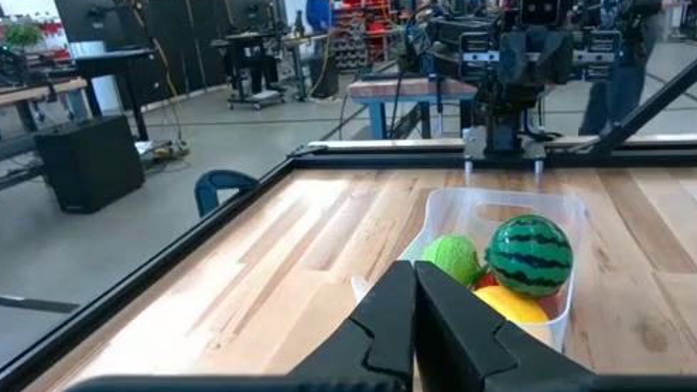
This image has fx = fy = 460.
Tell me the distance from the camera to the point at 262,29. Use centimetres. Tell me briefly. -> About 532 cm.
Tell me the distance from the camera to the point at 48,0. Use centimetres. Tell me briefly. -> About 404 cm.
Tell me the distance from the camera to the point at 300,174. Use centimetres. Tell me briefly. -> About 81 cm.
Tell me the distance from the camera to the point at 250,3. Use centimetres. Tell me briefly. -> About 526 cm.
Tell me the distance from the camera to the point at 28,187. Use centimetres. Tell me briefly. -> About 406 cm.
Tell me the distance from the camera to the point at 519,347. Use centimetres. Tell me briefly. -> About 6 cm.
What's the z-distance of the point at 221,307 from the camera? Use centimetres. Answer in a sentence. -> I'd estimate 44 cm.
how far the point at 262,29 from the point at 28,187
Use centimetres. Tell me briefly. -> Roughly 283 cm in a straight line.
